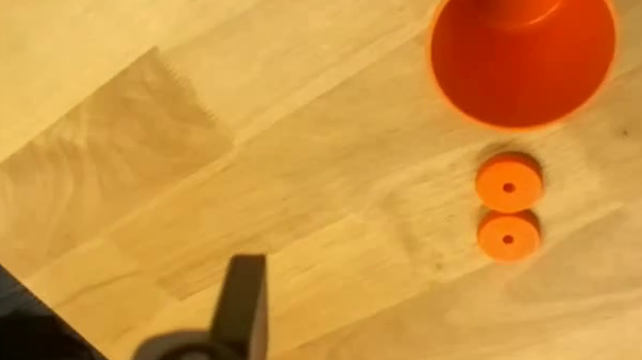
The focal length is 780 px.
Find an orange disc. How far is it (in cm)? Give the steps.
Location: (507, 174)
Edges: (475, 182), (542, 182)
Apparent size = 542 - 475 = 67 px
True size ~ 3.7 cm
Distance from the camera = focal length * true size / apparent size = 780 * 3.7 / 67 = 43.1 cm
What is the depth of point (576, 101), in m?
0.334
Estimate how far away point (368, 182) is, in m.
0.475
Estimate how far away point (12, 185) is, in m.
0.530
